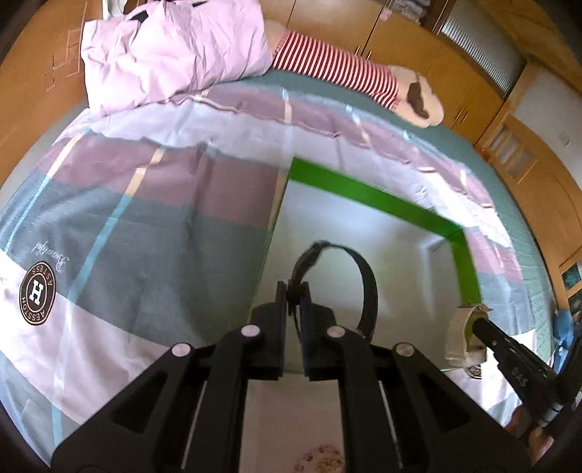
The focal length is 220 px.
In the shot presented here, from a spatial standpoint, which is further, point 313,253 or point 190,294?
point 190,294

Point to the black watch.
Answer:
(366, 287)

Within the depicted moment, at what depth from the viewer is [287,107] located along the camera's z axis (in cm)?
45.9

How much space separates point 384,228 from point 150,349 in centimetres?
31.1

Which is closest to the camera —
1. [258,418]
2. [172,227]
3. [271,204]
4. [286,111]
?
[258,418]

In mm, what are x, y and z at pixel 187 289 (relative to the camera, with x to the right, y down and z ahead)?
(-99, 55, 193)

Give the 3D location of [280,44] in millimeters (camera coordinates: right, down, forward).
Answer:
(-39, -663, 589)

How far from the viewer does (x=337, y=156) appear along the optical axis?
39.2cm

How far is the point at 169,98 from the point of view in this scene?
372 millimetres

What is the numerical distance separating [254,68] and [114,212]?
0.534m

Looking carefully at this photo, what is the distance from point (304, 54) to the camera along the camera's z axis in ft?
2.043

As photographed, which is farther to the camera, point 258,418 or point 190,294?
point 190,294

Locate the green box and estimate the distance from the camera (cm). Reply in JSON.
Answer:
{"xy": [367, 195], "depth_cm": 25.5}

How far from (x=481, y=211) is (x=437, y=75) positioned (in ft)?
2.847

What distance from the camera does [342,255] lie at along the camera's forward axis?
26.4 centimetres

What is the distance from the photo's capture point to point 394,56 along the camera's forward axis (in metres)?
0.763

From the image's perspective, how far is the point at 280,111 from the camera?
44.0 cm

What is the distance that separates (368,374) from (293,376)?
148mm

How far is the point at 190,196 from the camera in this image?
0.828 ft
